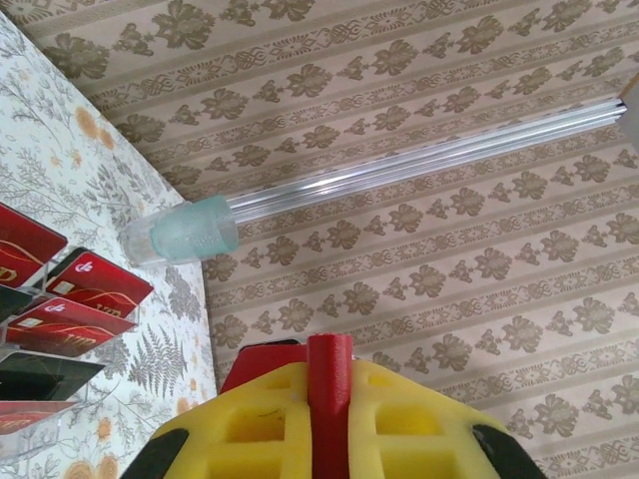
depth reading for the spot at (x=546, y=256) (cm) ... 75
depth at the spot at (x=233, y=49) (cm) ... 51
camera depth of the spot at (x=129, y=263) (cm) ... 51
the spot at (x=311, y=285) camera distance (cm) ... 79
the spot at (x=500, y=311) depth value (cm) ... 72
point-to-point distance the spot at (x=546, y=256)–the spot at (x=432, y=345) (cm) ... 28
range to the spot at (x=584, y=252) (cm) ... 74
camera depth of the spot at (x=432, y=345) (cm) ... 71
